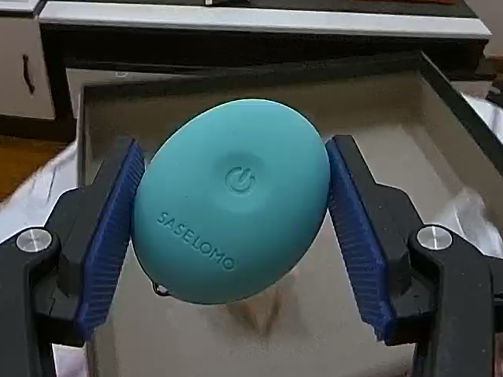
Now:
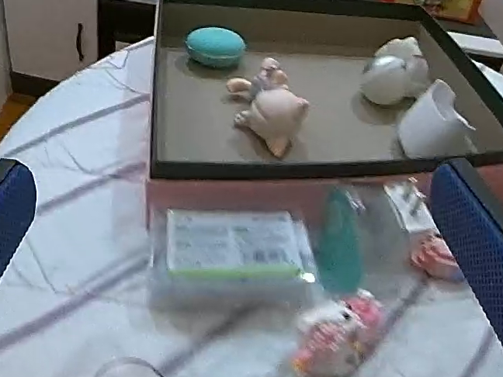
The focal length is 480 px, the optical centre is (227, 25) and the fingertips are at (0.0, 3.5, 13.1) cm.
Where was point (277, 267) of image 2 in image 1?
out of view
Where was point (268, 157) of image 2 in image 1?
[249, 334]
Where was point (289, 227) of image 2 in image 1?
out of view
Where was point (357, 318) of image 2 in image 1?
out of view
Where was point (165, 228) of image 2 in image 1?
out of view
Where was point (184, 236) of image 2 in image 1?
out of view
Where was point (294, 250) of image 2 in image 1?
out of view
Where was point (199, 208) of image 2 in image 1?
out of view
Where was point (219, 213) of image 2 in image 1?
out of view
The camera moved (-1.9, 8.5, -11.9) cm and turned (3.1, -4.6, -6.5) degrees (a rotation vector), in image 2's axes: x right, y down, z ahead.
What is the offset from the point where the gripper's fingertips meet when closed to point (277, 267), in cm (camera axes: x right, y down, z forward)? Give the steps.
In image 1: out of view, so can't triangulate
Depth ≈ 22.5 cm
Right of the camera ≈ 2.6 cm
Down from the camera ≈ 12.5 cm
Offset = (right, down, depth) - fingertips = (2.6, 12.5, 22.5) - (0.0, 3.5, 13.1) = (2.6, 9.0, 9.4) cm
If I closed now, would that point be between the fingertips? no
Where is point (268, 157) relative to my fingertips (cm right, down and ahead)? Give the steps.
In image 1: (249, 334)
Lens distortion: too large to triangulate
Depth ≈ 33.7 cm
Right of the camera ≈ 2.9 cm
Down from the camera ≈ 9.5 cm
Offset = (right, down, depth) - fingertips = (2.9, 9.5, 33.7) - (0.0, 3.5, 13.1) = (2.9, 6.0, 20.6) cm
If I closed now, would that point be between the fingertips? no
